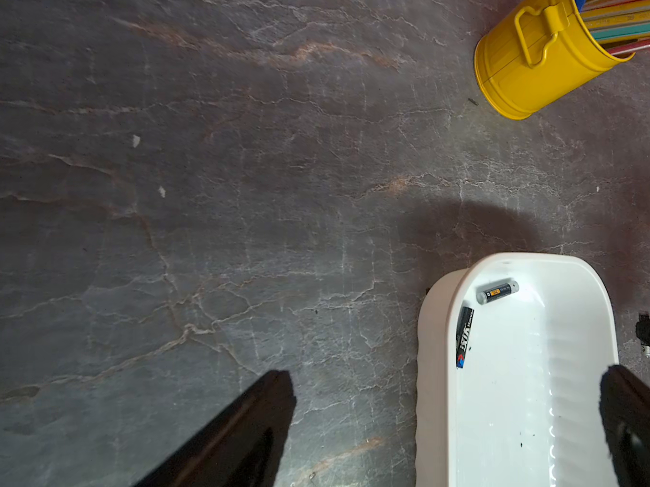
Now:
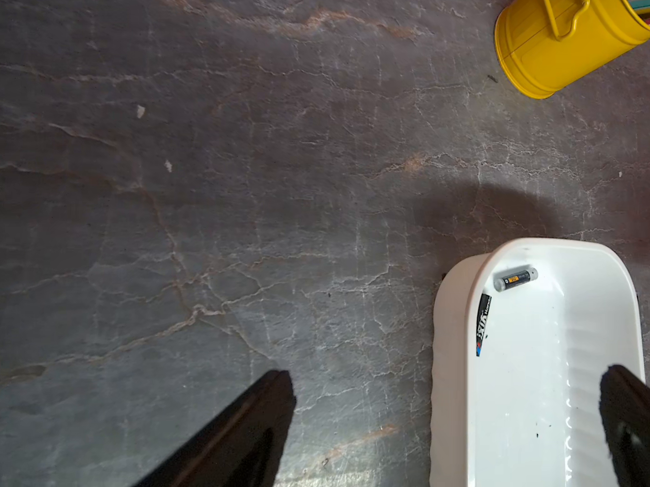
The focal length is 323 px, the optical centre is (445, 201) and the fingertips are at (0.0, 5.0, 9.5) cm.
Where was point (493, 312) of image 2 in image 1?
[476, 325]
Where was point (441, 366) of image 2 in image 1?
[425, 378]
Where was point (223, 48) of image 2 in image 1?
[216, 80]
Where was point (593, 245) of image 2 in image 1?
[570, 258]
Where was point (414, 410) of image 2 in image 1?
[400, 422]
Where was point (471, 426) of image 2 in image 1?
[452, 433]
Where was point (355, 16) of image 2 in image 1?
[341, 47]
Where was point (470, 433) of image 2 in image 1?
[451, 441]
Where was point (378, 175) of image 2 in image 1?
[363, 195]
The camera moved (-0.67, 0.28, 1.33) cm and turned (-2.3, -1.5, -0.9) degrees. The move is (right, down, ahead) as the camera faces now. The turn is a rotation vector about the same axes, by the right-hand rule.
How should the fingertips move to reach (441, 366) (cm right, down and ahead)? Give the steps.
In image 1: (425, 378)
Lens distortion: small
With the camera's turn undone = (425, 378) rotated by (2.3, 1.5, 0.9) degrees = (431, 361)
Disparity in x = 431 - 441 = -10 px
Pixels from centre = 431 - 445 = -14 px
Depth = (focal length × move right - pixels from centre × move ahead) / disparity = (323 × (-0.67) - (-14) × 1.33) / (-10) = (-216.41 - (-18.62)) / (-10) = -197.79 / (-10) = 19.8 cm
Right of the camera ≈ -0.2 cm
Down from the camera ≈ 9.5 cm
From the fingertips = (right, down, depth) - fingertips = (-0.2, 9.5, 19.8) - (0.0, 5.0, 9.5) = (-0.2, 4.5, 10.3) cm
If I closed now, would that point be between the fingertips? no
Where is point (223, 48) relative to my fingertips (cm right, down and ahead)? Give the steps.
In image 1: (216, 80)
Lens distortion: small, but non-square pixels can throw off triangulation
Depth ≈ 19.0 cm
Right of the camera ≈ -13.1 cm
Down from the camera ≈ -8.4 cm
From the fingertips = (right, down, depth) - fingertips = (-13.1, -8.4, 19.0) - (0.0, 5.0, 9.5) = (-13.1, -13.4, 9.5) cm
If I closed now, would that point be between the fingertips? no
